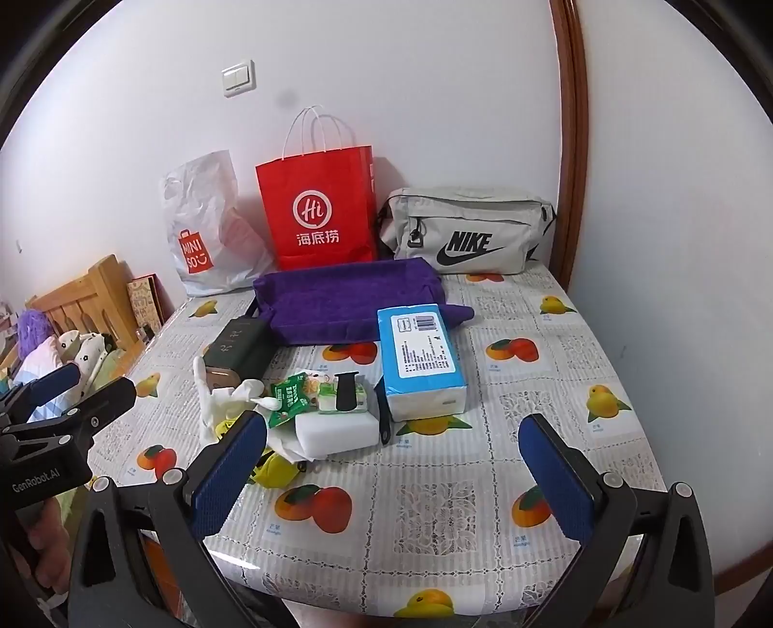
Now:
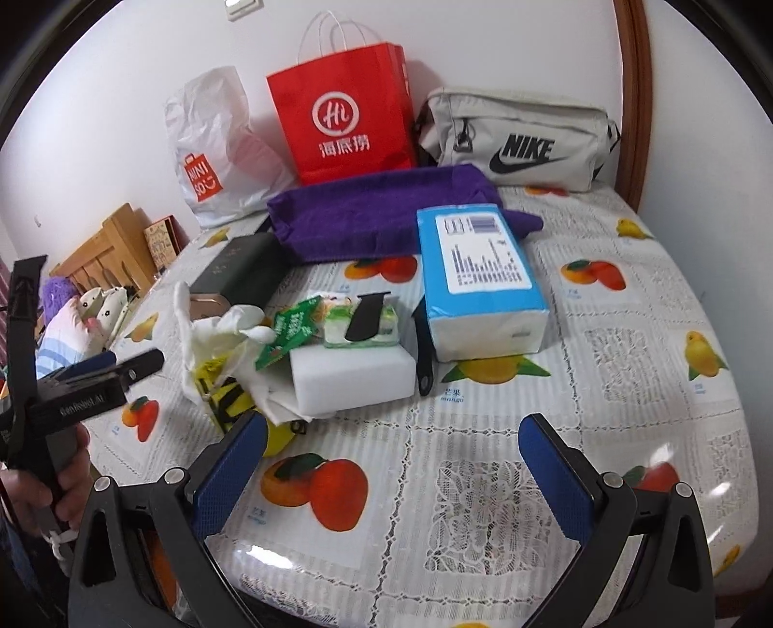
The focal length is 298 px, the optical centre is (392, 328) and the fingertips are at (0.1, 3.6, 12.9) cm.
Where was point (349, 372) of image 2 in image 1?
[335, 429]
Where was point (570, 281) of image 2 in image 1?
[492, 358]
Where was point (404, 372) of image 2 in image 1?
[371, 429]
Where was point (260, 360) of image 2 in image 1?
[270, 421]
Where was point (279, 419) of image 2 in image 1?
[292, 460]
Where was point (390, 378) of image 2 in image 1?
[362, 432]
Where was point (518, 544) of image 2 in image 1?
[454, 534]
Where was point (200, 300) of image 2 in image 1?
[214, 372]
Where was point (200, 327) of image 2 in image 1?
[218, 395]
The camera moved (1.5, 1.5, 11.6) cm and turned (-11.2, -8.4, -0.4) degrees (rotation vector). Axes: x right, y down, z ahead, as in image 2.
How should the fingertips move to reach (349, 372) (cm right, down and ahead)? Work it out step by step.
Same point in image 1: (335, 429)
Lens distortion: too large to triangulate
Estimated depth ≈ 18.7 cm
Right of the camera = (x - centre x) × depth / focal length = (349 - 392) × 18.7 / 298 = -2.7 cm
Down from the camera = (y - centre y) × depth / focal length = (372 - 328) × 18.7 / 298 = 2.8 cm
From the fingertips = (right, down, depth) - fingertips = (-2.7, 2.8, 18.7) - (0.1, 3.6, 12.9) = (-2.8, -0.8, 5.8) cm
Would the fingertips close on that exact spot? no
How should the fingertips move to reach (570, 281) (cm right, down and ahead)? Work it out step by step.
Same point in image 1: (492, 358)
Lens distortion: too large to triangulate
Estimated depth ≈ 27.5 cm
Right of the camera ≈ 19.0 cm
Down from the camera ≈ -5.0 cm
From the fingertips = (right, down, depth) - fingertips = (19.0, -5.0, 27.5) - (0.1, 3.6, 12.9) = (18.9, -8.6, 14.6) cm
Would the fingertips close on that exact spot? no
